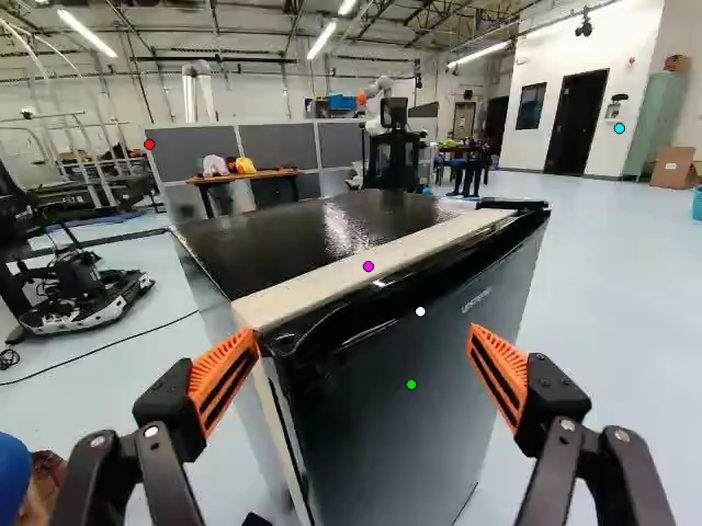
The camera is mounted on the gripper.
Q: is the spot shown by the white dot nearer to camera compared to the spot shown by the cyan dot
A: Yes.
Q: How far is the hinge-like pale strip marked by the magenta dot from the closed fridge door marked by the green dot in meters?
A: Approx. 0.12 metres.
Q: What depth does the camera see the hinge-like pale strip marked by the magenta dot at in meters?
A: Approx. 0.23 metres.
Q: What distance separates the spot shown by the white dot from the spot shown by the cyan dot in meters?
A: Approx. 7.40 metres.
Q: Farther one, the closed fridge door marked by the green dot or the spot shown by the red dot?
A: The spot shown by the red dot.
